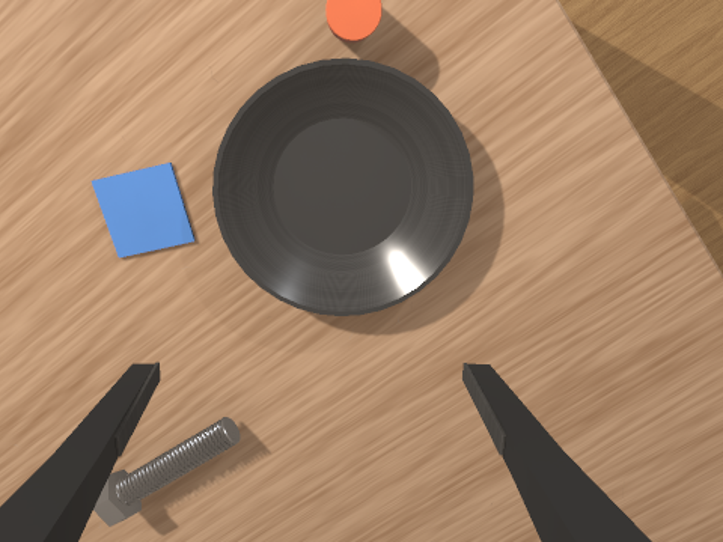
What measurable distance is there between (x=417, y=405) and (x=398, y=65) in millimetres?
220

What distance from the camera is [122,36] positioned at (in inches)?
12.79

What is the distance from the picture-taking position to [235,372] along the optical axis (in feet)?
1.298

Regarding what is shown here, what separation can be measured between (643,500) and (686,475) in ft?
0.112

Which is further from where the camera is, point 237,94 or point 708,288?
point 708,288

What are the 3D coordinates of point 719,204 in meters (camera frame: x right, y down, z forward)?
(0.723, -0.136, 1.255)

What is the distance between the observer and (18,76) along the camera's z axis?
329 millimetres

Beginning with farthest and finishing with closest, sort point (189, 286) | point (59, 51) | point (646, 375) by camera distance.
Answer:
point (646, 375)
point (189, 286)
point (59, 51)

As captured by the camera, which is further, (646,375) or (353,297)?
(646,375)

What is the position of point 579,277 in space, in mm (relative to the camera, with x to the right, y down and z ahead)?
(136, 4, 383)

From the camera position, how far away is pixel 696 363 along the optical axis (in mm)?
407

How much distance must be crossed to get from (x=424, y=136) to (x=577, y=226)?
0.114 m

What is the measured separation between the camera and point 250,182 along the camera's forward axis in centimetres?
34.3

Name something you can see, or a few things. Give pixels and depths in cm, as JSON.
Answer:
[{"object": "plate", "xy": [342, 187], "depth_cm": 35.4}, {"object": "tile", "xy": [143, 210], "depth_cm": 35.4}, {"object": "bolt", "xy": [161, 471], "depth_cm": 39.1}, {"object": "cylinder", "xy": [353, 18], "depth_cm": 29.4}]

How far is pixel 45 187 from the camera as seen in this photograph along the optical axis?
0.350 meters

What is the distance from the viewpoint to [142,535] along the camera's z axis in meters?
0.437

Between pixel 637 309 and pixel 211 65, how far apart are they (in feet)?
0.990

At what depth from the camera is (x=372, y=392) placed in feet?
1.327
